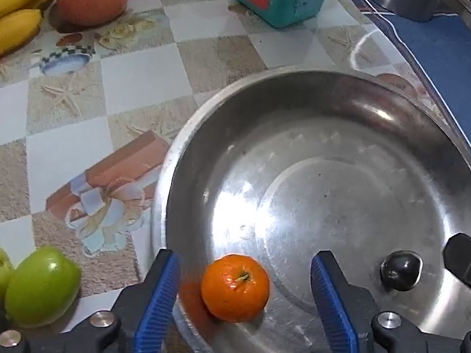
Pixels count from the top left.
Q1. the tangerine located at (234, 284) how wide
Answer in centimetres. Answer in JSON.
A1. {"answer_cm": 4}

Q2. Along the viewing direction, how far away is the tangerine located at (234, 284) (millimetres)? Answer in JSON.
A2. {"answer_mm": 158}

